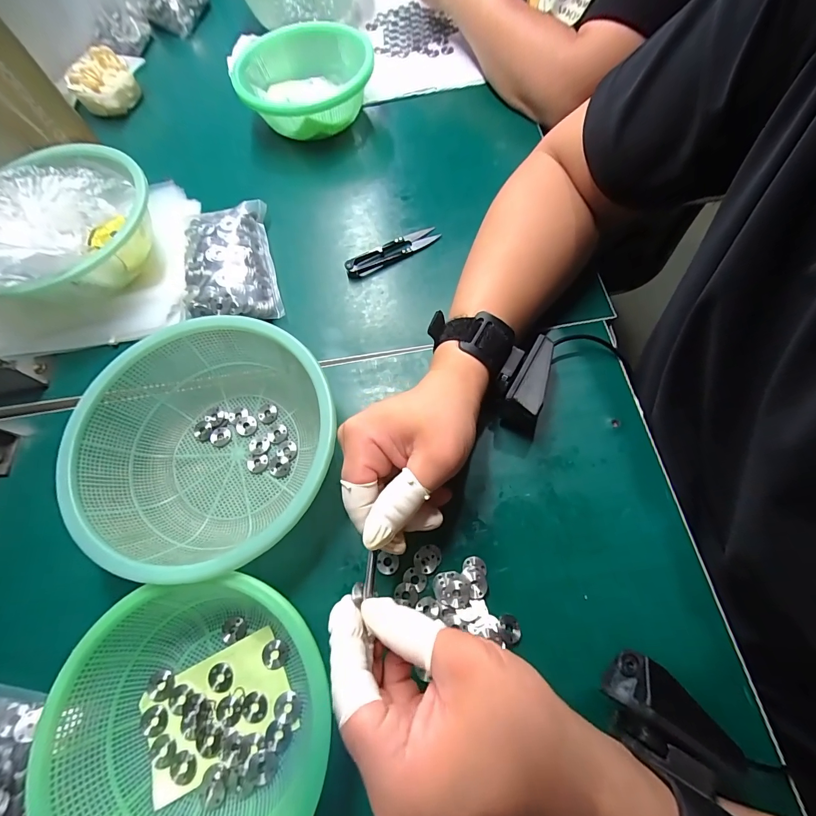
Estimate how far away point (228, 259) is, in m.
0.365
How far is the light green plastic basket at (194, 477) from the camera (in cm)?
28.3
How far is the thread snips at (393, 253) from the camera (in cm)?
39.2
